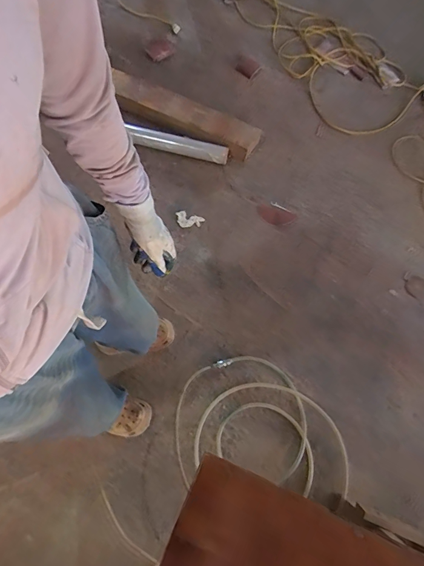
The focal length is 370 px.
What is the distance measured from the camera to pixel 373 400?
1.262 meters

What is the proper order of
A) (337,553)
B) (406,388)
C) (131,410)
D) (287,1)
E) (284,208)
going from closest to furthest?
(337,553), (131,410), (406,388), (284,208), (287,1)

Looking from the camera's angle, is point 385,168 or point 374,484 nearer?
point 374,484

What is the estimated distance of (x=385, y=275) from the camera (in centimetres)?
142.9

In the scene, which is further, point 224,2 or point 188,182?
point 224,2

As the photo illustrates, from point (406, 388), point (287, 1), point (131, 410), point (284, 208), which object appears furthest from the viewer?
point (287, 1)

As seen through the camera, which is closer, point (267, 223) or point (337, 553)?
point (337, 553)

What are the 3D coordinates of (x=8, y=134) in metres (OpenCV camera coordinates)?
(-0.114, -0.083, 0.205)

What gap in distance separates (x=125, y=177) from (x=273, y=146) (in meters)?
1.247

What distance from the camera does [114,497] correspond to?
111.6 centimetres

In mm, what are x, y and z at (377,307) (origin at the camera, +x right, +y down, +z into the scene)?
(620, 92, 1375)

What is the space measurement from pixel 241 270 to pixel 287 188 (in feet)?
1.371

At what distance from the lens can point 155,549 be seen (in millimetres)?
1048

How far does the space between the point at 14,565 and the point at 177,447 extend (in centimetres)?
55.8

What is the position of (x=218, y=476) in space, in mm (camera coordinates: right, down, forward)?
(10, 266, 504)

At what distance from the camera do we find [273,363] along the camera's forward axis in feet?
4.210

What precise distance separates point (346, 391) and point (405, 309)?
0.411m

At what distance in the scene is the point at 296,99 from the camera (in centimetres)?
164.3

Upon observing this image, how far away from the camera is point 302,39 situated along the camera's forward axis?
174.8 cm

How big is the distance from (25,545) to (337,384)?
3.539ft

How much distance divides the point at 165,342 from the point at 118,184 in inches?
32.62

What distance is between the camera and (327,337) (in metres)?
1.320

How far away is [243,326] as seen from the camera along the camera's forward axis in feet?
4.353
